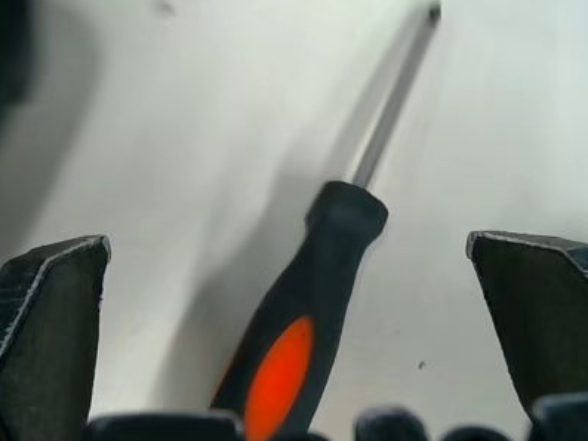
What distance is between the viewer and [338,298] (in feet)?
0.499

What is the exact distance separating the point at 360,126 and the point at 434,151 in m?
0.024

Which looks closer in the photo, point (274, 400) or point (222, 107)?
point (274, 400)

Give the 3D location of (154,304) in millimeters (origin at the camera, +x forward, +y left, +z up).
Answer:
(143, 34, -21)

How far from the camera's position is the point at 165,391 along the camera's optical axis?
13.4 centimetres

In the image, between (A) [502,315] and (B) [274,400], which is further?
(B) [274,400]

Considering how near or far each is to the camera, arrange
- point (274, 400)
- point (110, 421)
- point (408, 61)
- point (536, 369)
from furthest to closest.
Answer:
point (408, 61) > point (274, 400) > point (536, 369) > point (110, 421)

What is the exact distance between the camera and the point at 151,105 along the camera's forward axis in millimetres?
167

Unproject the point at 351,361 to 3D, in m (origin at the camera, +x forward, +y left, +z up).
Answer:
(0.148, -0.015, -0.036)

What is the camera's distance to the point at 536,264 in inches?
3.30

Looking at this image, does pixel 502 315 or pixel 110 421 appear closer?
pixel 110 421

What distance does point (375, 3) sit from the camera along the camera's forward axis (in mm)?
203

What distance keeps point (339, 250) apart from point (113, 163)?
6.5cm

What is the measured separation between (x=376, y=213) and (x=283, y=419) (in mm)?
63

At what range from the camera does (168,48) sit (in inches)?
6.92

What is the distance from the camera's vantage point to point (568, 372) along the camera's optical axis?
7.7cm

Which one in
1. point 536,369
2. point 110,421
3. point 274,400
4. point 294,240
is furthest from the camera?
point 294,240

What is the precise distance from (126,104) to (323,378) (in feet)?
0.304

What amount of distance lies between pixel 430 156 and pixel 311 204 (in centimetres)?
4.3

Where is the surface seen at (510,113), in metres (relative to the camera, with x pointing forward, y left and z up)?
(0.197, -0.070, 0.035)

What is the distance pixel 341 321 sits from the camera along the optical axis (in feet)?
0.494

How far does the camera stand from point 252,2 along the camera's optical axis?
0.627ft
